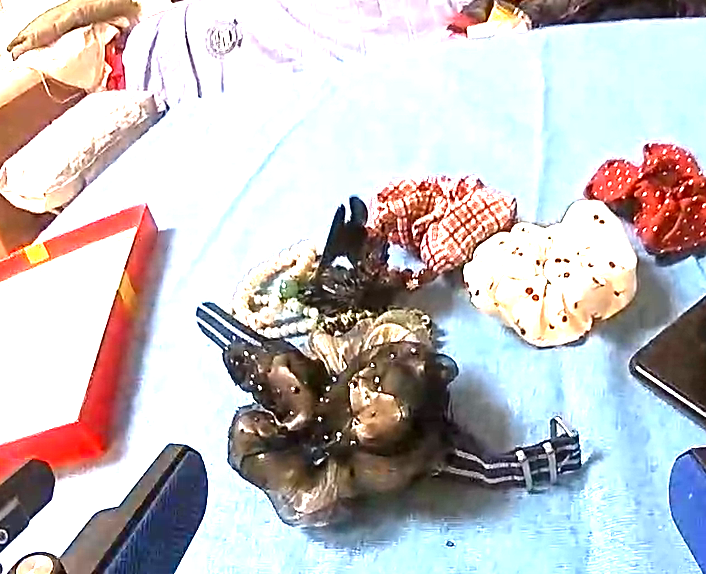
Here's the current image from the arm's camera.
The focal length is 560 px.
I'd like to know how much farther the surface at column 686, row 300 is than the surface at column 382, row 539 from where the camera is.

5.4 centimetres

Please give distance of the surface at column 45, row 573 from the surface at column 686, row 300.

32.1 centimetres

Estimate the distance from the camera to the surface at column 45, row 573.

6.8 centimetres

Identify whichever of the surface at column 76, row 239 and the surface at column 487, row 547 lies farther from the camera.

the surface at column 76, row 239

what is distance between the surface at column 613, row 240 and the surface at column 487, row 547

17.0 centimetres

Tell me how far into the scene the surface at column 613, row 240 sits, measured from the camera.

27.2 centimetres

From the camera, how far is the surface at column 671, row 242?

30.1 centimetres

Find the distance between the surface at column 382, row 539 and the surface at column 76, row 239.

42.6 centimetres

